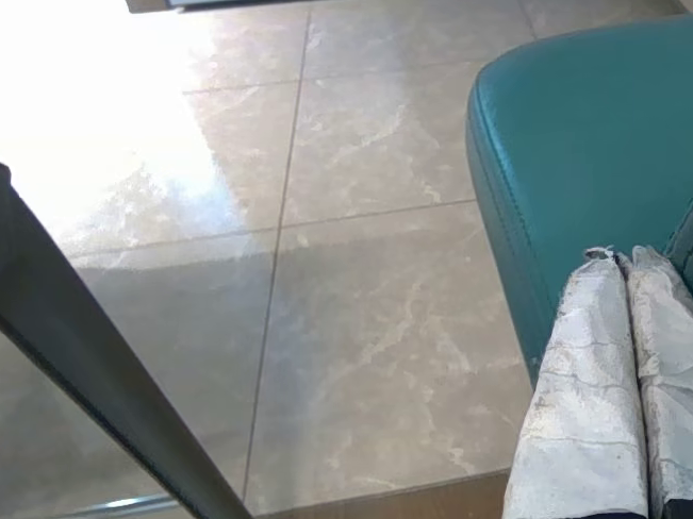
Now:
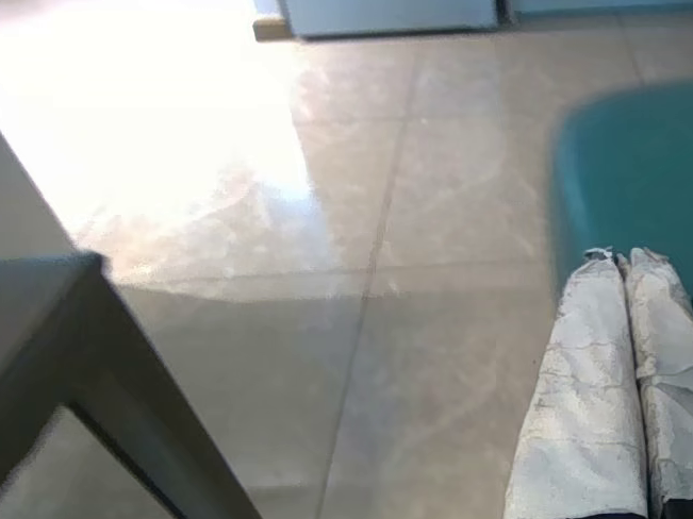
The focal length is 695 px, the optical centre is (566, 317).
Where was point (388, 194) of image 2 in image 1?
[288, 154]
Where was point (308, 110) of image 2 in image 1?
[196, 78]
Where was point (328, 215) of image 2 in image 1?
[228, 179]
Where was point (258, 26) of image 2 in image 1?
out of view
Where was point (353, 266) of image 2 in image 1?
[260, 225]
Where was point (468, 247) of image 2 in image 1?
[375, 198]
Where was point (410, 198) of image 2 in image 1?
[312, 156]
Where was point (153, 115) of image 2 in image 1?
[28, 93]
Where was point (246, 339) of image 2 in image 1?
[157, 303]
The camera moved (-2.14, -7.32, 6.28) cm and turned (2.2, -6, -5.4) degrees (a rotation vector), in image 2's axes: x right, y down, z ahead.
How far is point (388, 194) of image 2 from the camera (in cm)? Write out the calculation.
Match in image 1: (288, 154)
Lens distortion: small
Corrected for the turn = (288, 154) rotated by (-2.2, 6, 5.4) degrees = (386, 166)
Shift in y = 166 - 194 = -28 px
Pixels from centre = 166 - 317 = -151 px
Depth = (focal length * move down - pixels from centre * move ahead) / shift = (695 * (-7.32) - (-151) * 6.28) / (-28) = (-5087.4 - (-948.28)) / (-28) = -4139.12 / (-28) = 147.8 cm
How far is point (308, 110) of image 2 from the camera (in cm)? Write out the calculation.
Match in image 1: (196, 78)
Lens distortion: small
Corrected for the turn = (196, 78) rotated by (-2.2, 6, 5.4) degrees = (310, 89)
Shift in y = 89 - 110 = -21 px
Pixels from centre = 89 - 317 = -228 px
Depth = (focal length * move down - pixels from centre * move ahead) / shift = (695 * (-7.32) - (-228) * 6.28) / (-21) = (-5087.4 - (-1431.84)) / (-21) = -3655.56 / (-21) = 174.1 cm
